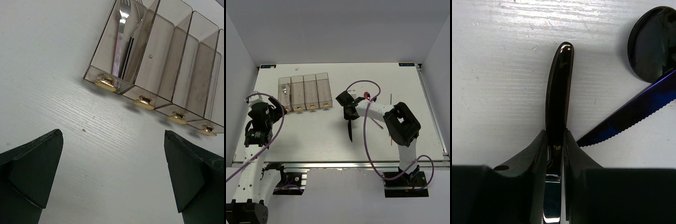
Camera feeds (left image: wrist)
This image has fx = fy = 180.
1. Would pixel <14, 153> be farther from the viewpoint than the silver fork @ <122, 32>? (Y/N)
N
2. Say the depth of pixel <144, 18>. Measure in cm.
about 40.8 cm
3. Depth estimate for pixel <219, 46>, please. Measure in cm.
about 45.1 cm
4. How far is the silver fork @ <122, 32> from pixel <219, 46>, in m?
about 0.264 m
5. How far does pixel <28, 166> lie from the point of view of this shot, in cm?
about 9.7 cm
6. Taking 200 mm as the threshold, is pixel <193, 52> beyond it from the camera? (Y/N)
Y
